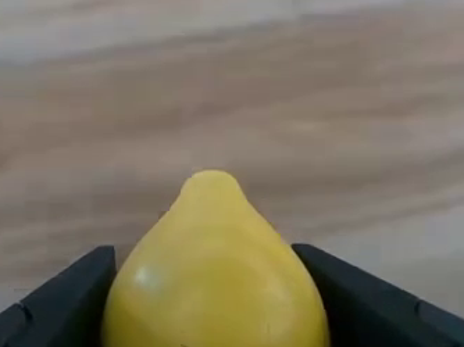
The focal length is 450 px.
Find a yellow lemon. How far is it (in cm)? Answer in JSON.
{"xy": [214, 315], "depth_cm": 7.2}
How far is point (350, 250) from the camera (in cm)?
11.3
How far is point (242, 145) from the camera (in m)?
0.12
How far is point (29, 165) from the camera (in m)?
0.12
